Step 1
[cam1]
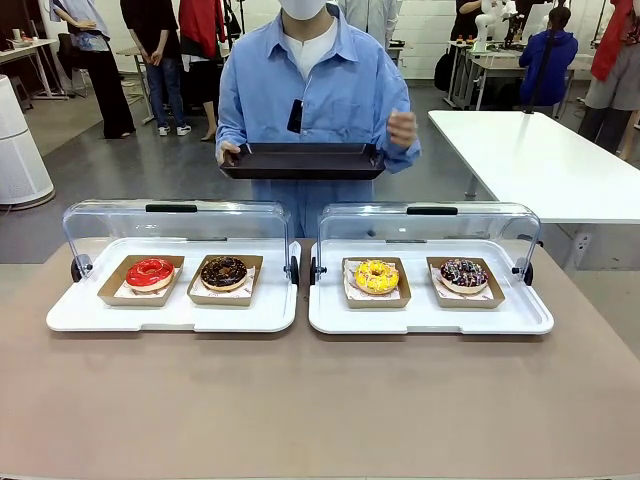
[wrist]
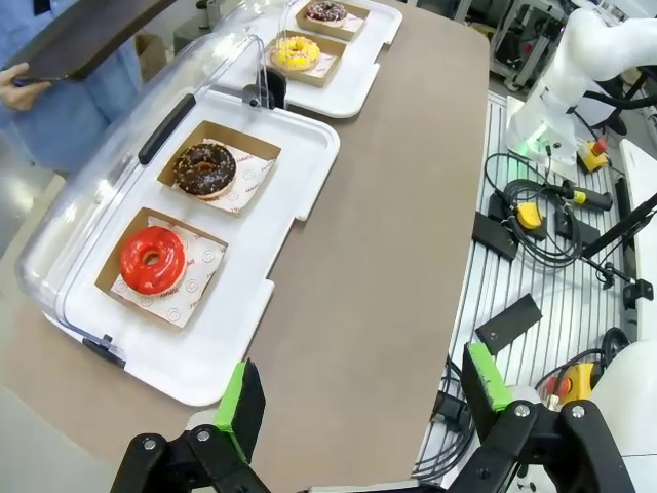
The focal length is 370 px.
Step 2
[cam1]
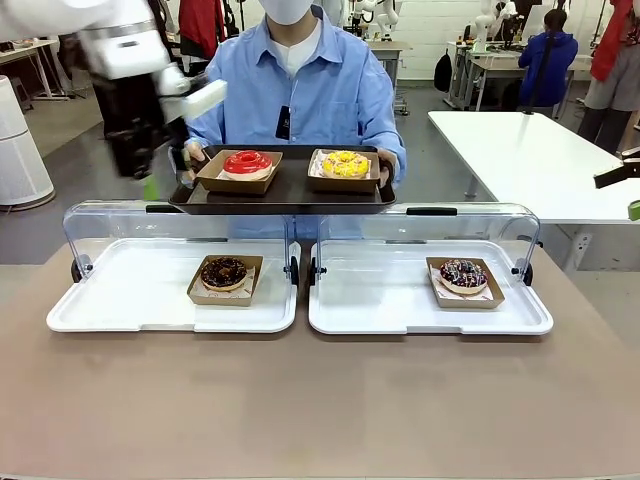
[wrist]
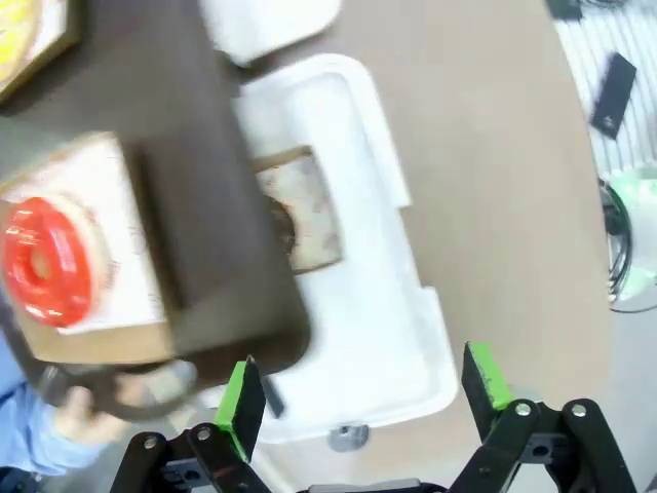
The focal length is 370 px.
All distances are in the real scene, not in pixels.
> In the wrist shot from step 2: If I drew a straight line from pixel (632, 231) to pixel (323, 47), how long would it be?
55.7 centimetres
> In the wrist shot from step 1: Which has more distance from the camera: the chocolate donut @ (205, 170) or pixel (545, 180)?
Pixel (545, 180) is the farther one.
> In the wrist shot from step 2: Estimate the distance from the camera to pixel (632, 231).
Its depth is about 46.9 centimetres.
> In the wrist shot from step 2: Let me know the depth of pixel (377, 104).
Roughly 35.6 centimetres.
